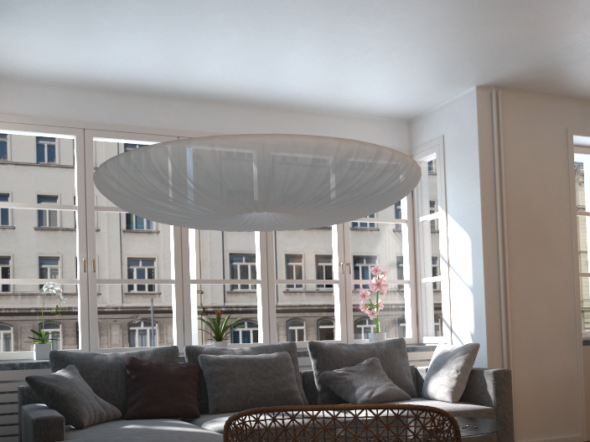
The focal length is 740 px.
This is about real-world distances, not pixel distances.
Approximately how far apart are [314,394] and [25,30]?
3008 millimetres

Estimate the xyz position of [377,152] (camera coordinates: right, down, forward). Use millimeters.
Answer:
(321, -262, 2924)

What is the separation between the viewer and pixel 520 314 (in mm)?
5652

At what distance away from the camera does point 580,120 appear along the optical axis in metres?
6.18

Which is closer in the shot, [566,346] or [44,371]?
[44,371]

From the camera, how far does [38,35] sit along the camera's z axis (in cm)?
471

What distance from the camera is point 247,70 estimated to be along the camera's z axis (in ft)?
17.6

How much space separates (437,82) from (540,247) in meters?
1.52

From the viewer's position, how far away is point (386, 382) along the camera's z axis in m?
5.12

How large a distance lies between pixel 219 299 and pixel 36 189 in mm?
17201

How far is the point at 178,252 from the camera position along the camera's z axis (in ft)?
18.5

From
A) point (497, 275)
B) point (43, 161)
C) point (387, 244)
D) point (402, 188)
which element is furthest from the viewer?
point (43, 161)

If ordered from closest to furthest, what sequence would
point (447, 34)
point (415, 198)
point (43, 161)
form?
point (447, 34) < point (415, 198) < point (43, 161)

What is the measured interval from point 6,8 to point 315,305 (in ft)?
168

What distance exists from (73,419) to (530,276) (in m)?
3.57

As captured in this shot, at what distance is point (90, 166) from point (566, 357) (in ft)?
12.9

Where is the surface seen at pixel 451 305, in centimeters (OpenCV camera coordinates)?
(127, 69, 594)

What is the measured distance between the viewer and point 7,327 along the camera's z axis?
189ft

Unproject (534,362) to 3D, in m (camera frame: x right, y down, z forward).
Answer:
(1.87, 1.09, 5.63)

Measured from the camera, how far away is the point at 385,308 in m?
54.5

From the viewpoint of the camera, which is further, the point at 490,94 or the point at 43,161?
the point at 43,161

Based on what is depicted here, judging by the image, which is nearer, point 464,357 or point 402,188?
point 402,188

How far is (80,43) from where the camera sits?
4.84m
